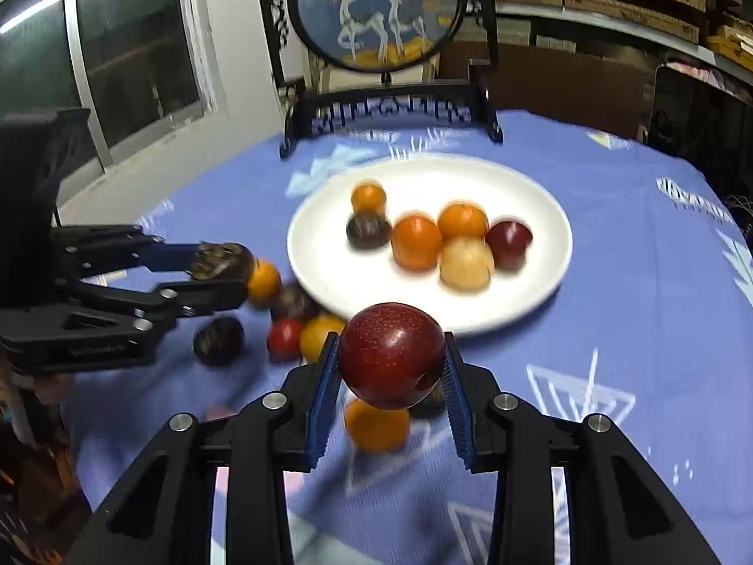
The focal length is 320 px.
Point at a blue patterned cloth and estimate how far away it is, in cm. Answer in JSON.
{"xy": [656, 334], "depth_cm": 18.8}
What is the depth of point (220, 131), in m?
1.21
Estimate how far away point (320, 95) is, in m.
0.52
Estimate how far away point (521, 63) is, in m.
0.97
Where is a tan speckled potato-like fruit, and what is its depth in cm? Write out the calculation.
Position in the image: (466, 264)
Edge pixels: (439, 264), (494, 264)
Span in the image = 494 - 439 = 55 px
True span ≈ 4.2 cm
Distance = focal length · true span / span in the image = 320 · 4.2 / 55 = 24.4 cm
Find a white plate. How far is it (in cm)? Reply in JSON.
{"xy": [347, 280], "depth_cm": 26.8}
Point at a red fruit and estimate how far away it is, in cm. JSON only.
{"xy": [390, 357], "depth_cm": 9.7}
